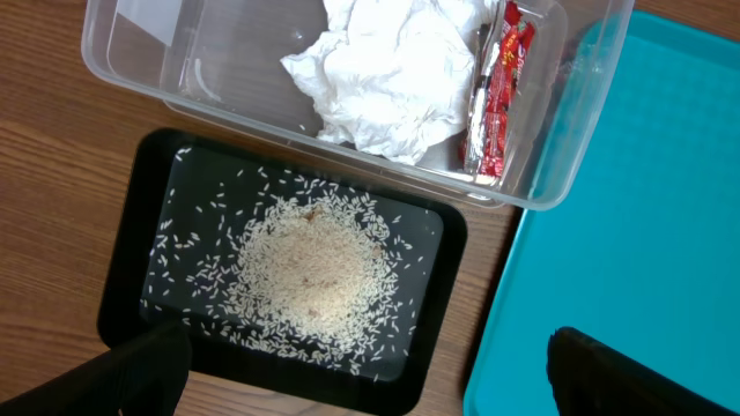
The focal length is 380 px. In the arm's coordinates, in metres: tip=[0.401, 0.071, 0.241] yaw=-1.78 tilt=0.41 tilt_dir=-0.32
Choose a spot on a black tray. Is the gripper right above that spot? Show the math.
Black tray: pixel (199, 172)
Where the gripper would land: (357, 233)
Gap right in the image ≈ -0.139 m
Gap up in the image ≈ 0.053 m
Image right, in the arm's axes = (cos(yaw), sin(yaw)) = (cos(-1.78), sin(-1.78)) = (-0.208, -0.978)
Image up, in the arm's axes = (-sin(yaw), cos(yaw)) = (0.978, -0.208)
Move = gap right × image right + gap up × image up = -0.139 × (-0.208, -0.978) + 0.053 × (0.978, -0.208) = (0.081, 0.125) m
New position = tip + move = (0.401, 0.071) + (0.081, 0.125) = (0.482, 0.196) m
Length of the move = √(0.081² + 0.125²) = 0.149 m
Lined up (within 0.02 m)? 0.149 ≥ 0.02, so no
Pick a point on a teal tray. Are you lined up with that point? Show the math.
Teal tray: pixel (622, 270)
Where the gripper would land: (357, 233)
Gap right in the image ≈ 0.248 m
Gap up in the image ≈ -0.035 m
Image right, in the arm's axes = (cos(yaw), sin(yaw)) = (cos(-1.78), sin(-1.78)) = (-0.208, -0.978)
Image up, in the arm's axes = (-sin(yaw), cos(yaw)) = (0.978, -0.208)
Move = gap right × image right + gap up × image up = 0.248 × (-0.208, -0.978) + (-0.035) × (0.978, -0.208) = (-0.086, -0.235) m
New position = tip + move = (0.401, 0.071) + (-0.086, -0.235) = (0.315, -0.164) m
Length of the move = √((-0.086)² + (-0.235)²) = 0.250 m
Lined up (within 0.02 m)? 0.250 ≥ 0.02, so no
